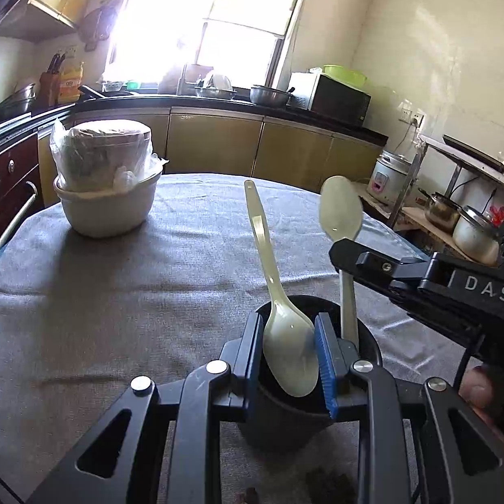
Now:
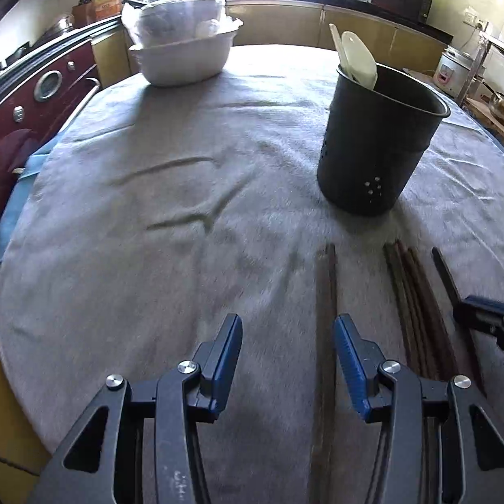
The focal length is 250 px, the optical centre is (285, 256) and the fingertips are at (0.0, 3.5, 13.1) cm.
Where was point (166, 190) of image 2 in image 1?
[84, 411]
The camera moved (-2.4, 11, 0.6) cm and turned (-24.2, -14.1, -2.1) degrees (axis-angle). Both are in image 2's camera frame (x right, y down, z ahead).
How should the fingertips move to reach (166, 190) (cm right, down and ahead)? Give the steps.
Match in image 1: (84, 411)
Lens distortion: too large to triangulate
Depth by eye ≈ 18.8 cm
Right of the camera ≈ -10.0 cm
Down from the camera ≈ -5.6 cm
Offset = (right, down, depth) - fingertips = (-10.0, -5.6, 18.8) - (0.0, 3.5, 13.1) = (-10.0, -9.1, 5.7) cm
Is that point where the fingertips would close? no
